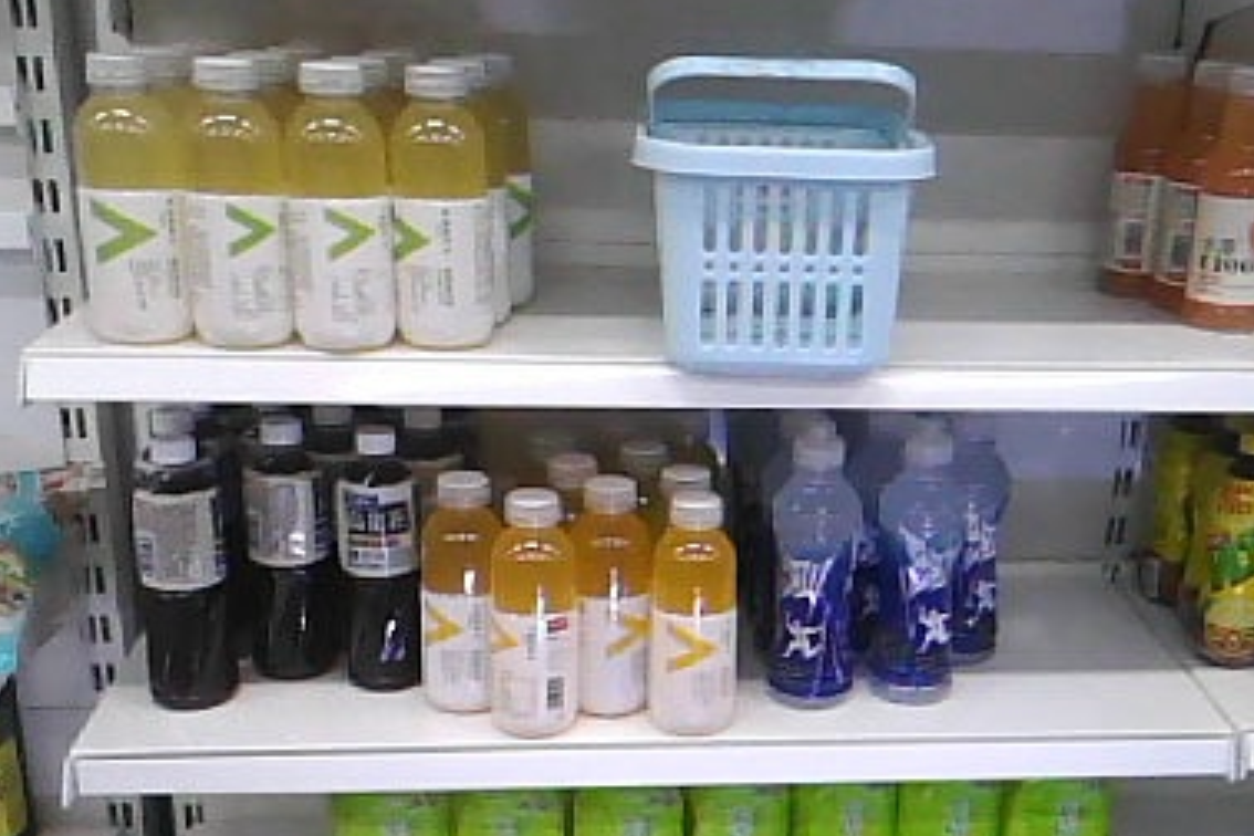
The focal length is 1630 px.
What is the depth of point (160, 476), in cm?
120.7
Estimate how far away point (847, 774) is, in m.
1.269
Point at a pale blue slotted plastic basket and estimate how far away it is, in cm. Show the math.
Pixel: (777, 230)
Edge pixels: (653, 213), (908, 220)
Apparent size = sqrt((908 - 653)^2 + (220 - 213)^2) = 255 px
Actual size ≈ 16.6 cm
Distance from the camera = focal length * actual size / apparent size = 1630 * 16.6 / 255 = 106.1 cm
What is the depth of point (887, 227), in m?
1.069
